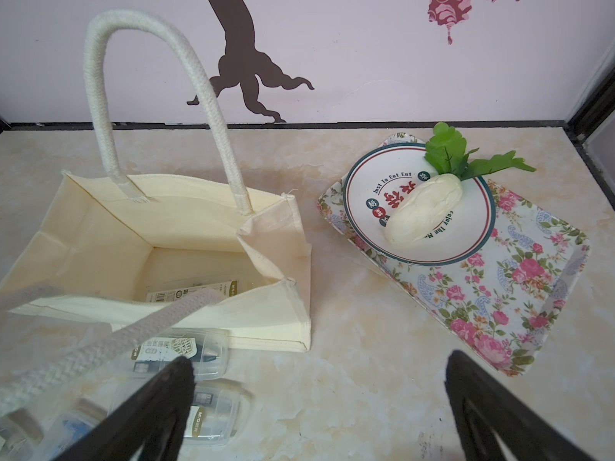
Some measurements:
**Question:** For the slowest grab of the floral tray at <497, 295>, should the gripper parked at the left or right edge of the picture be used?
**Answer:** Left

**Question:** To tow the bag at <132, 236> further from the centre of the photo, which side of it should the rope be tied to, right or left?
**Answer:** Left

